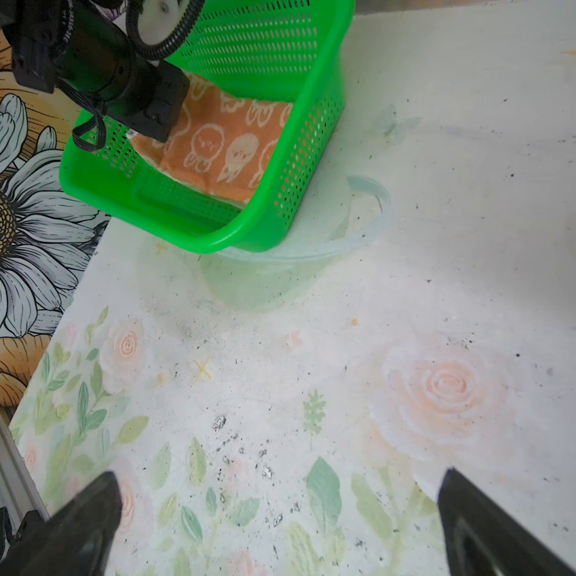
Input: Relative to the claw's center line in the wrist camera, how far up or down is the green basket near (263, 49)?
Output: Up by 16.7 cm.
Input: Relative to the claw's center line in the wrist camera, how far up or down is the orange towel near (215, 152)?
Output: Up by 6.5 cm.
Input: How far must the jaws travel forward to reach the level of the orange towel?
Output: 37.3 cm.
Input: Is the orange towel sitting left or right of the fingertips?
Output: Left.
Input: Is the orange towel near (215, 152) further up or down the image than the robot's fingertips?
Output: Up.
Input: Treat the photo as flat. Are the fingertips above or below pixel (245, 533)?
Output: Above.
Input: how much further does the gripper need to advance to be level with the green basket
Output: 39.9 cm.
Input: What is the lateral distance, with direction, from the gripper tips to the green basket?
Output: Left by 1.3 cm.
